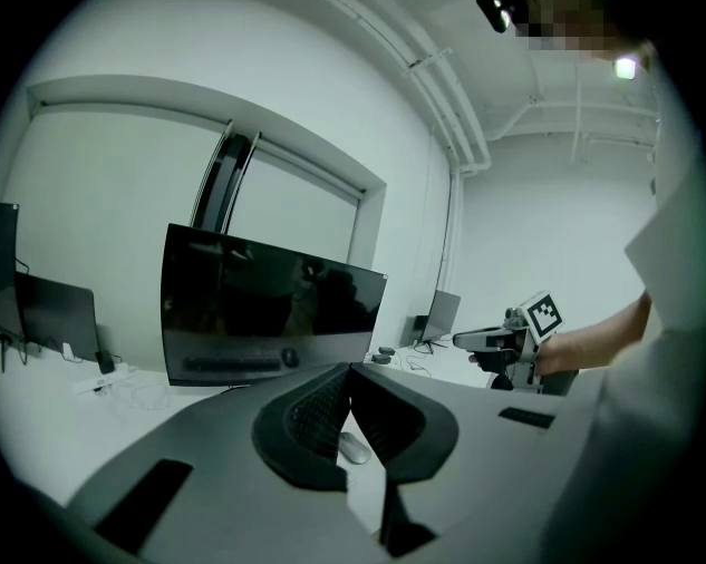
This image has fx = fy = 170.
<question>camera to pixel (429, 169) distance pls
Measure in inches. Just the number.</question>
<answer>49.9</answer>
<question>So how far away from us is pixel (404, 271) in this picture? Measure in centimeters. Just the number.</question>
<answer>113.1</answer>
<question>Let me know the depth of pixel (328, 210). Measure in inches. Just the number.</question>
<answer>35.4</answer>
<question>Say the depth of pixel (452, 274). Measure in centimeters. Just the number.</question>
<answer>166.6</answer>
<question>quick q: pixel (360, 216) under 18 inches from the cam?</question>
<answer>No</answer>
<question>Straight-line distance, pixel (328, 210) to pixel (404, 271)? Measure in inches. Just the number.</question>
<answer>25.0</answer>
